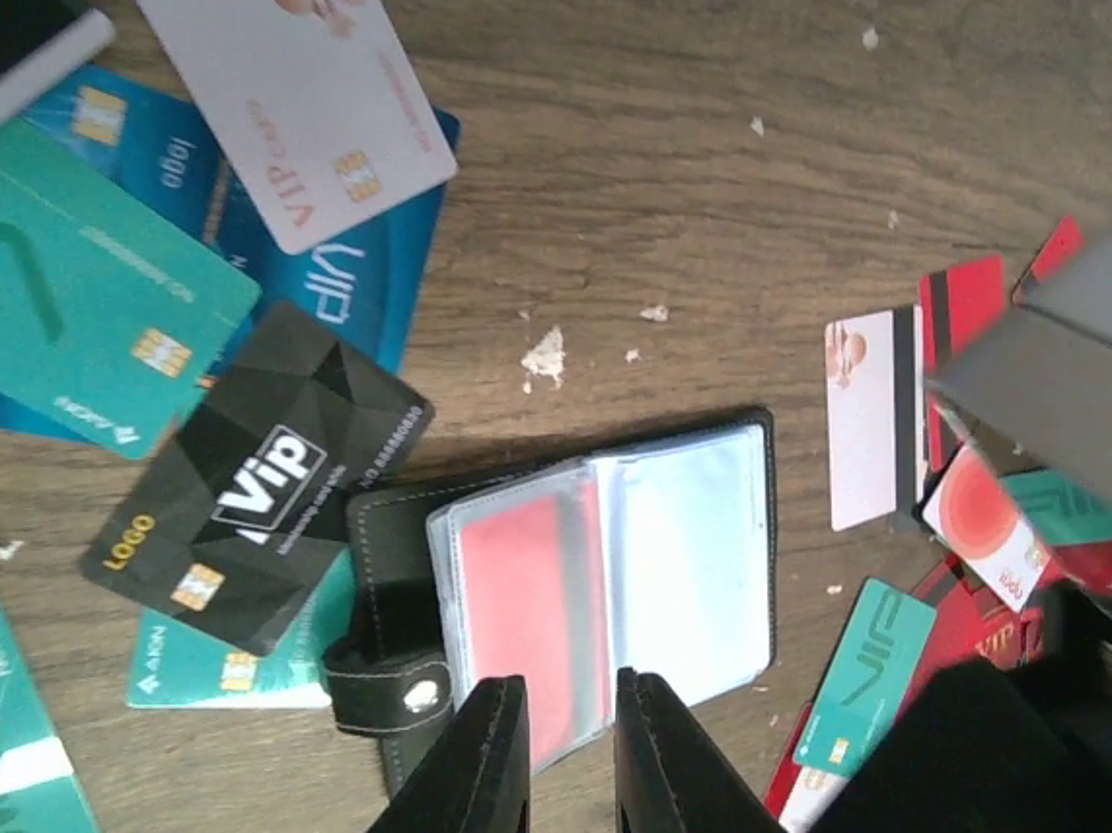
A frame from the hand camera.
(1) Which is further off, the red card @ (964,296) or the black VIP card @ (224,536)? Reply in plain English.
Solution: I think the red card.
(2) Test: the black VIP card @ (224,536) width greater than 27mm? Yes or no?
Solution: Yes
